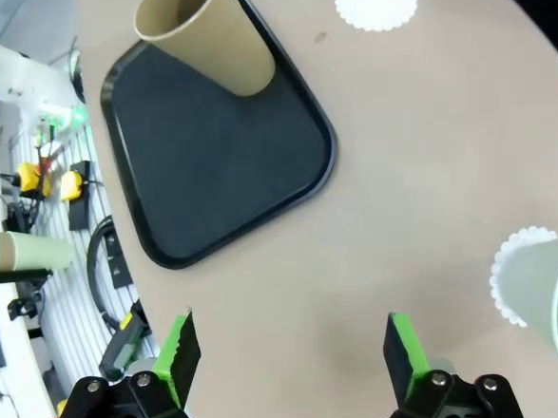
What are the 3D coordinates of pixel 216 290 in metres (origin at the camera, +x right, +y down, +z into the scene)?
(-0.071, 0.091, 0.377)

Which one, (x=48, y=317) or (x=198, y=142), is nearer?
(x=198, y=142)

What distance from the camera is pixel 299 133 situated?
0.356 meters

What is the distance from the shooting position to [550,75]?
27.1cm

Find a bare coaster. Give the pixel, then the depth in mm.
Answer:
(375,2), 346 mm

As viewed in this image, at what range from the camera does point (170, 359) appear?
0.350 feet

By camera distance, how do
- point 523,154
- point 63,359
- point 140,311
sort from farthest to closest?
1. point 63,359
2. point 140,311
3. point 523,154

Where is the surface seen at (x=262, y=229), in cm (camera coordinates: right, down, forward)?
(-1.7, 2.2, 36.5)

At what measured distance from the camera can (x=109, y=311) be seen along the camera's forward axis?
0.619 meters

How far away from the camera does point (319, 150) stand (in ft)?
1.133

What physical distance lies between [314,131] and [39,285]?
70.8 cm

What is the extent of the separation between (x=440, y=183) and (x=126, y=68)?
1.504 ft

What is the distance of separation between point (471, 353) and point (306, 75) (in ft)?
1.116

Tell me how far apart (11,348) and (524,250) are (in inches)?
42.16

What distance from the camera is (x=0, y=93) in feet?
1.715

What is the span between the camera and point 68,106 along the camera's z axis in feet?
2.228

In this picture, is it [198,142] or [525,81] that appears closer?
[525,81]

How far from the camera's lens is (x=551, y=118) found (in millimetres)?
270
